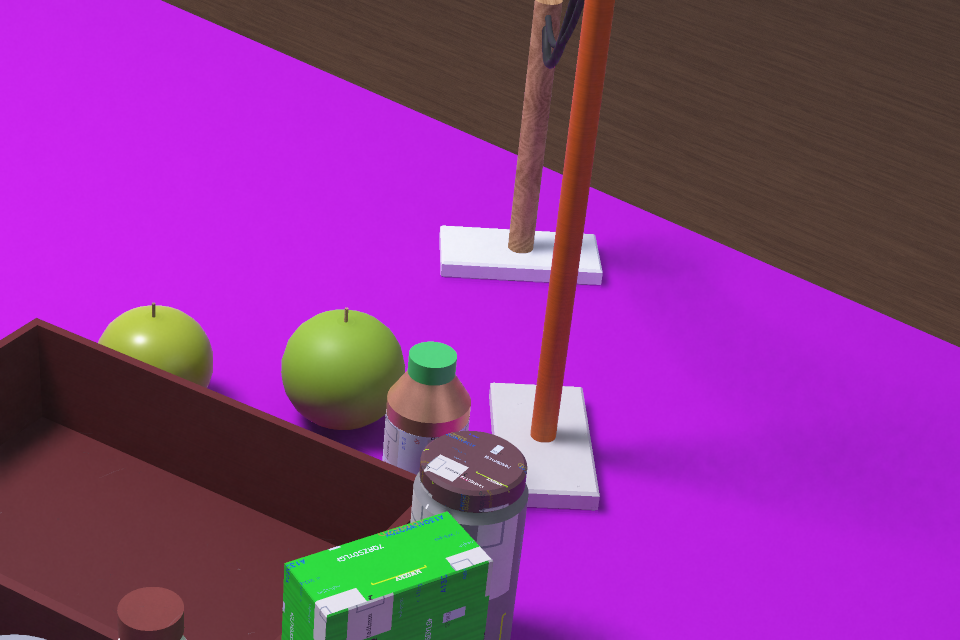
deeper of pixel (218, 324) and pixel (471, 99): pixel (471, 99)
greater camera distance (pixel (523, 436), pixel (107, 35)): pixel (107, 35)
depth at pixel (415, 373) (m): 1.07
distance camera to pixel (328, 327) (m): 1.15
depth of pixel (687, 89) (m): 3.87
